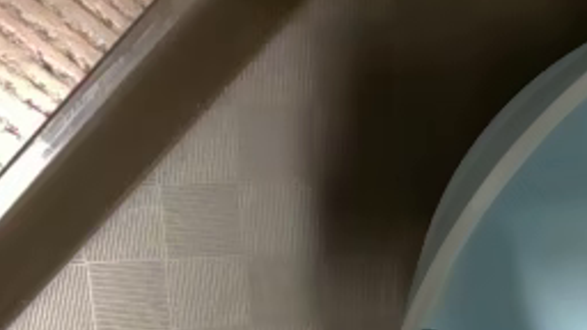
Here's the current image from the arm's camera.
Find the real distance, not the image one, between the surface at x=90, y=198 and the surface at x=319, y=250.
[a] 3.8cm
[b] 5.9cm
[a]
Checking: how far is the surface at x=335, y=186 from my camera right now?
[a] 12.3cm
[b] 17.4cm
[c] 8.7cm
[a]
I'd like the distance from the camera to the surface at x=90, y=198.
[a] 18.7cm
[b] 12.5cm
[b]
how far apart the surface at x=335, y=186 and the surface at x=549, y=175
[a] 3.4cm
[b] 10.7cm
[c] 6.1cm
[a]
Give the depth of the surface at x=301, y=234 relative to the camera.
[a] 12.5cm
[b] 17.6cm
[a]
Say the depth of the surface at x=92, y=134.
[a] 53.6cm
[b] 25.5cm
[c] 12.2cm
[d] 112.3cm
[c]
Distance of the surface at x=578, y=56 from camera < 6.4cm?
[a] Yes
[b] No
[b]
